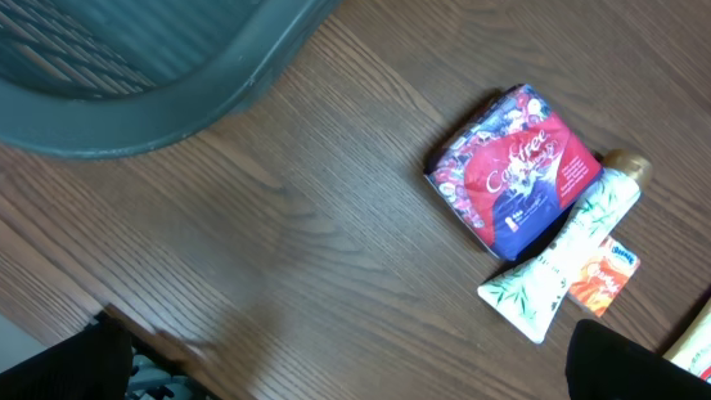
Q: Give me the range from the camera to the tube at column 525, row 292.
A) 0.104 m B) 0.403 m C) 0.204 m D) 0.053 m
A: B)
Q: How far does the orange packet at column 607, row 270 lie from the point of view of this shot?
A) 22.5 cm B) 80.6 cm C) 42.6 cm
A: C)
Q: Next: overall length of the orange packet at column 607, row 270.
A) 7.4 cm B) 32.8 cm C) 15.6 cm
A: A)
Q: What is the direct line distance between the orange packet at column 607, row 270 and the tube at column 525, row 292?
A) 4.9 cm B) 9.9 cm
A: B)
